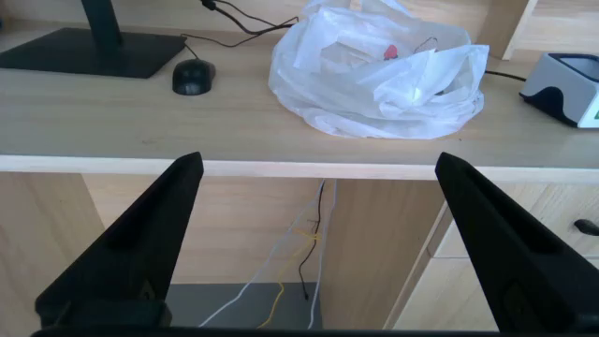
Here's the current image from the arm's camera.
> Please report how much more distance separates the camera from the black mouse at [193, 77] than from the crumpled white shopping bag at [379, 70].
9.4cm
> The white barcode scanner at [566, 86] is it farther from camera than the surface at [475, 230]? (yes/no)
Yes
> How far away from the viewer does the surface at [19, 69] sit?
43.7cm
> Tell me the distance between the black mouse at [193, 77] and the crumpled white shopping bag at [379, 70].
24.3cm
